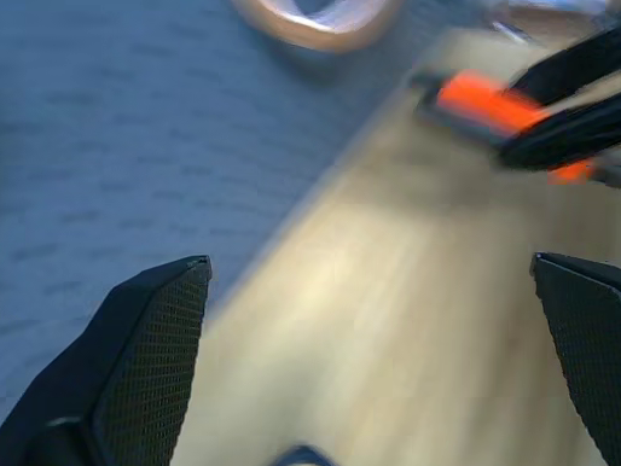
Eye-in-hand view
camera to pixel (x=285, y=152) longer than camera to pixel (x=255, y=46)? yes
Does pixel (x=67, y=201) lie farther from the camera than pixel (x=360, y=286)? no
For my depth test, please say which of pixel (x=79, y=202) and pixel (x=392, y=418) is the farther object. pixel (x=392, y=418)
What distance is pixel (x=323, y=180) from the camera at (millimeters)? 389 mm
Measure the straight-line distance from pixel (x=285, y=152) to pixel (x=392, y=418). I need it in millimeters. 186 mm
